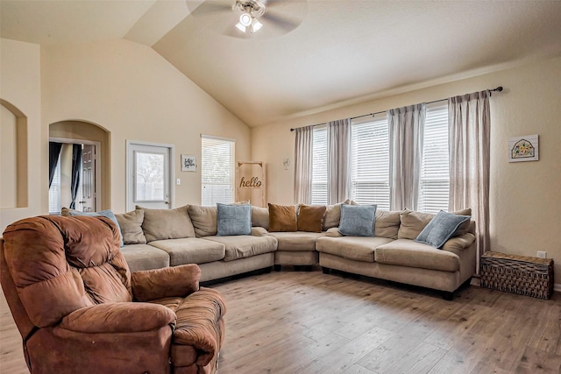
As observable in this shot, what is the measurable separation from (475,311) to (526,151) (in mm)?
2012

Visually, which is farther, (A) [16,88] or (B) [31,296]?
(A) [16,88]

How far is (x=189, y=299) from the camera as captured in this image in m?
1.97

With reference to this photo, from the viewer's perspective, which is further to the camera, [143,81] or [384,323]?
[143,81]

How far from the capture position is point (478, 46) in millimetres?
3551

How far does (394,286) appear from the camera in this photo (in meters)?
3.65

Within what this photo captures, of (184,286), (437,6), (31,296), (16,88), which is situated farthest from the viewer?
(16,88)

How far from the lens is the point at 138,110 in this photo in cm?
552

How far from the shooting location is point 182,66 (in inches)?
229

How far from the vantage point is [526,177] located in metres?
3.61

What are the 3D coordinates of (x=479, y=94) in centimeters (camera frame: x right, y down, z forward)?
(250, -117, 390)

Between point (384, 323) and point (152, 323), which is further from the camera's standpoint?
point (384, 323)

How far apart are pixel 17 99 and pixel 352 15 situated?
4.53 meters

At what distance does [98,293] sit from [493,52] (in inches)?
176

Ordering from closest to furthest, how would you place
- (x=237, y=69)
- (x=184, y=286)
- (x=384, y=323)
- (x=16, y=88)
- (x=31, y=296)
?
(x=31, y=296), (x=184, y=286), (x=384, y=323), (x=16, y=88), (x=237, y=69)

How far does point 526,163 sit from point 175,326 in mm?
4087

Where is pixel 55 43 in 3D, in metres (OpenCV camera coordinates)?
(-3.34, -2.13, 4.61)

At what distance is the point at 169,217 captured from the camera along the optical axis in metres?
4.09

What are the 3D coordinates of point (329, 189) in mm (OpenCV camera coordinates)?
(876, 47, 5598)

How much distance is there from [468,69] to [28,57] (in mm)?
5931

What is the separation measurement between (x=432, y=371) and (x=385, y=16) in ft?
11.4

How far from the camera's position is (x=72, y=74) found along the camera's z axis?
4828 millimetres

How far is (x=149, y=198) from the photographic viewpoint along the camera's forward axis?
225 inches
